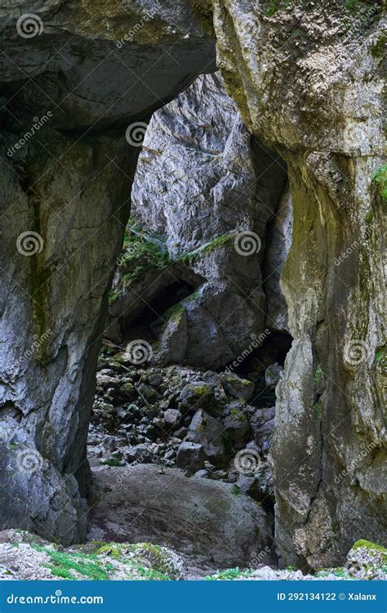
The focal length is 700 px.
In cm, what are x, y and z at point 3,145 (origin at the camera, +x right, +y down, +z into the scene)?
(-309, -261, 1130)

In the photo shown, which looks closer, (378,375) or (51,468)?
(378,375)

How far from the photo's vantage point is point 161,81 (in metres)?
11.4

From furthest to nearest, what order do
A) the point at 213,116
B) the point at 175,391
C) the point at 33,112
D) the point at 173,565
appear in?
1. the point at 213,116
2. the point at 175,391
3. the point at 33,112
4. the point at 173,565

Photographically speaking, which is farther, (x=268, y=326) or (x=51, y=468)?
(x=268, y=326)

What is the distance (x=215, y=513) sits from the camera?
1316cm

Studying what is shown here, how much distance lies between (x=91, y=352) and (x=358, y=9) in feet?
24.0

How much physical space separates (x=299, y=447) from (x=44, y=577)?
4969 millimetres

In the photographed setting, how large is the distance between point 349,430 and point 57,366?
4990mm

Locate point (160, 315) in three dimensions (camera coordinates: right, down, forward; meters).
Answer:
(-1.09, 0.29, 22.83)

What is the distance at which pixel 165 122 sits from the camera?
80.0 ft

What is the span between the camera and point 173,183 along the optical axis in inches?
939

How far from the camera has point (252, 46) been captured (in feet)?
28.3

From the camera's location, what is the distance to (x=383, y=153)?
7.73 m

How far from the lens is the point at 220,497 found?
13.8 metres

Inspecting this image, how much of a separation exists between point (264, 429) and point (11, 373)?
959cm

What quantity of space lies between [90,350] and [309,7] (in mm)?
6864

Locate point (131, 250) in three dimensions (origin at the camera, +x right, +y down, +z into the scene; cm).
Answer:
(-207, -186, 2302)

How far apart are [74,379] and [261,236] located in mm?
12632

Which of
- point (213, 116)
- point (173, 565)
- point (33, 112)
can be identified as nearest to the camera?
point (173, 565)

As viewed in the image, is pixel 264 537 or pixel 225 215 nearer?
pixel 264 537

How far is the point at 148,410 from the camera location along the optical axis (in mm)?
19719

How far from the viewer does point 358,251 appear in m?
8.34
